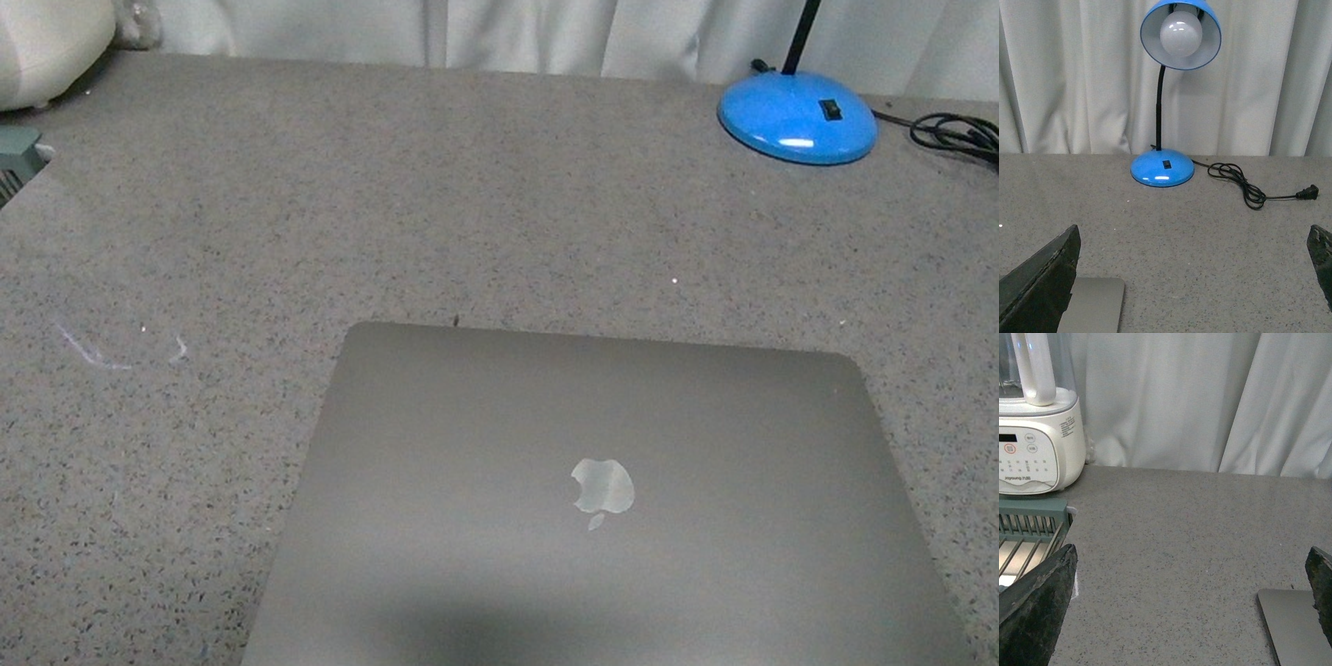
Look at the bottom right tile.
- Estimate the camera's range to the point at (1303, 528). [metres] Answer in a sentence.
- The point at (1303, 528) sits 0.528 m from the camera.
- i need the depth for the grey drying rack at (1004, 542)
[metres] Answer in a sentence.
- In this image, the depth of the grey drying rack at (1004, 542) is roughly 0.546 m.
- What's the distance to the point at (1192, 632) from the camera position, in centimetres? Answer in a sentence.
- The point at (1192, 632) sits 33.7 cm from the camera.
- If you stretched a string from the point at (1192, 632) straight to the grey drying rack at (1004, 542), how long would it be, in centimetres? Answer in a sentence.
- Measured point to point, the point at (1192, 632) and the grey drying rack at (1004, 542) are 41.9 cm apart.
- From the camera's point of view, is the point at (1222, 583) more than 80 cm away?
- Nope
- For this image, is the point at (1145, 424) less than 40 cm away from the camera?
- Nope
